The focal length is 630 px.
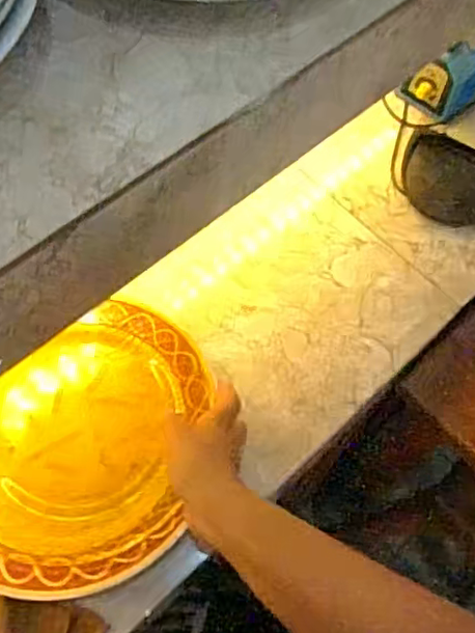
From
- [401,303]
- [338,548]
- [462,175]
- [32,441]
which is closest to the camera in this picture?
[338,548]

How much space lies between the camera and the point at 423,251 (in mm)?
689

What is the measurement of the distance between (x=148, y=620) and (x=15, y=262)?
343mm

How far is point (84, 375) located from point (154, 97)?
31.3 centimetres

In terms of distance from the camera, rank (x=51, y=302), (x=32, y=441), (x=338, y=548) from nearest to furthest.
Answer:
1. (x=51, y=302)
2. (x=338, y=548)
3. (x=32, y=441)

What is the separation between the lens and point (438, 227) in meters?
0.703

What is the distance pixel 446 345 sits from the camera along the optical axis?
0.677 m

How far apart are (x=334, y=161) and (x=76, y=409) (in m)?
0.630

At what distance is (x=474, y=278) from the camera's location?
2.210ft

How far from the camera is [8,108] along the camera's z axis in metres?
0.367

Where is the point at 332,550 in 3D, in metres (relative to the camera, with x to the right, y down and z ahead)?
(0.065, 0.160, 0.433)

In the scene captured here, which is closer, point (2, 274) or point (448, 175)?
point (2, 274)

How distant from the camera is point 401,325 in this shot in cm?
64.9

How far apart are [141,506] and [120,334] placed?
16.3 centimetres

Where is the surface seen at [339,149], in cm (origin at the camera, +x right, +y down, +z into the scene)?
(16.9, -27.5, 101.5)

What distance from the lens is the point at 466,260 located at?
2.243 ft

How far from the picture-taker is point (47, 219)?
0.336 metres

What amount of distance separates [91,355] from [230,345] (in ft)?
0.445

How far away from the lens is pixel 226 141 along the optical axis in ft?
1.256

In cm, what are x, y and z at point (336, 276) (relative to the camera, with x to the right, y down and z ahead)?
(10.7, -4.3, 66.9)

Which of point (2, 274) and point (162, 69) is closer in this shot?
point (2, 274)

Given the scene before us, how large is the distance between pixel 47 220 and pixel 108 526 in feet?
1.010

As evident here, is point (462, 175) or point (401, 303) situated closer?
point (401, 303)
